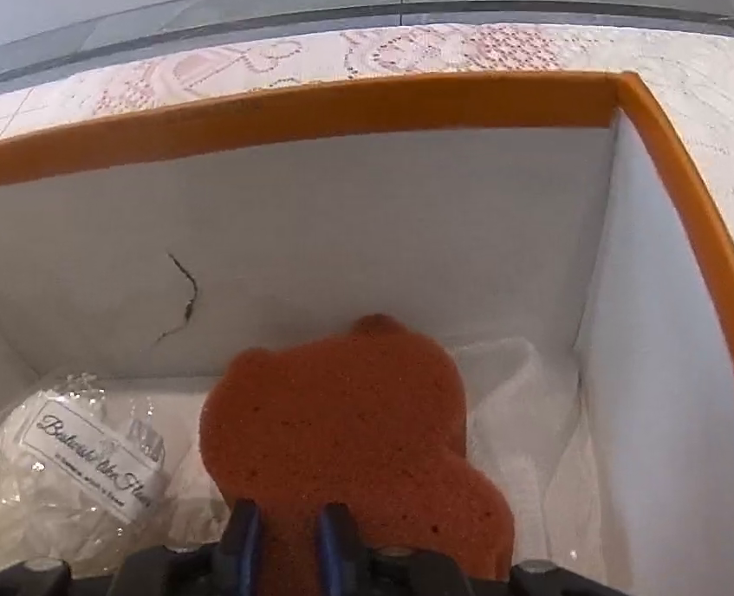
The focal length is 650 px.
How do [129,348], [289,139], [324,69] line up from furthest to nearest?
[324,69]
[129,348]
[289,139]

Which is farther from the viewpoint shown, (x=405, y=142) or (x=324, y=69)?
(x=324, y=69)

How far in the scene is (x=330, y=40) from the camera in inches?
14.04

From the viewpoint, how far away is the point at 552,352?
0.598ft

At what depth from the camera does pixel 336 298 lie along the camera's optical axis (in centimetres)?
16.1

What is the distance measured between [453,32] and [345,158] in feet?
0.814

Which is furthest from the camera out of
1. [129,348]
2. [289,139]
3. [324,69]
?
[324,69]

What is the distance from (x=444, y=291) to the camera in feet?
0.529

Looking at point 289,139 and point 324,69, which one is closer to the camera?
point 289,139

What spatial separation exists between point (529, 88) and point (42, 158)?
0.116m

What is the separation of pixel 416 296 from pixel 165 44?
1.291m

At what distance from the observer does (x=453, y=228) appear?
0.153 metres

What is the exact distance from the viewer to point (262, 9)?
1286 millimetres

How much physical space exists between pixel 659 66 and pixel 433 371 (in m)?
0.263

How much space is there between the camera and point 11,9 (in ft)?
4.564

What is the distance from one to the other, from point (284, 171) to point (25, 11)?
168.0 centimetres

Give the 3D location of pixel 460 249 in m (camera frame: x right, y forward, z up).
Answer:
(0.023, 0.156, 0.012)

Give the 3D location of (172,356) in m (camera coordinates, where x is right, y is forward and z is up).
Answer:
(-0.062, 0.200, -0.018)

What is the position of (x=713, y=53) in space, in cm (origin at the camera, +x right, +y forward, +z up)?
(20.2, 31.8, 14.5)

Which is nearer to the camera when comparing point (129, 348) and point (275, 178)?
point (275, 178)

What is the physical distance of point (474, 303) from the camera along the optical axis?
0.546ft

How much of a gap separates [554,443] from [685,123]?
189mm

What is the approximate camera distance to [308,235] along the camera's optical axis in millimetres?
150
